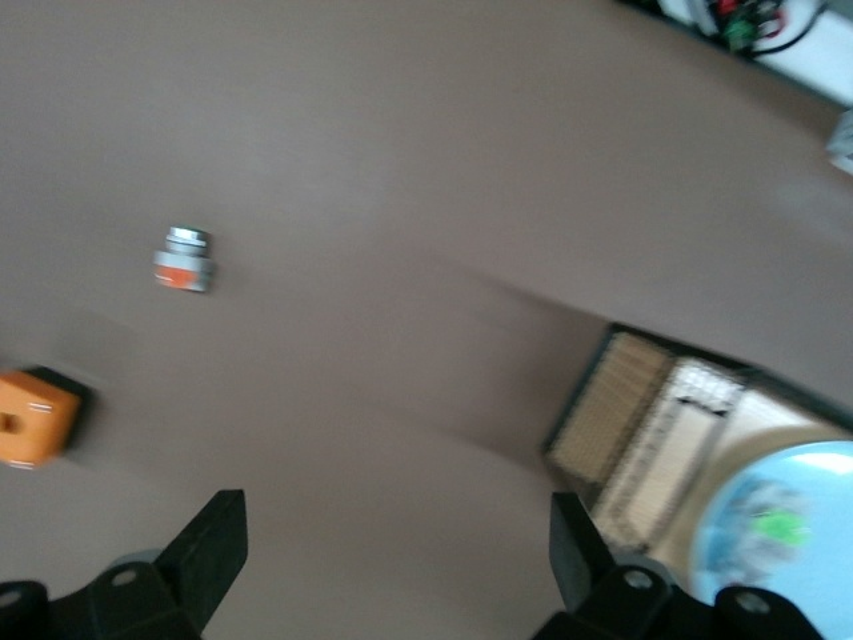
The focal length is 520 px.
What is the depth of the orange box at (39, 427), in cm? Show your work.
Real size ≈ 8.7 cm
Endpoints: (39, 379), (39, 464)
Apparent size = 464 - 379 = 85 px
Depth = focal length · real size / apparent size = 520 · 8.7 / 85 = 53.2 cm
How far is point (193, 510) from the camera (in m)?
0.580
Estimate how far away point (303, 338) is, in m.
0.553
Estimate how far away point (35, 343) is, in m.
0.567
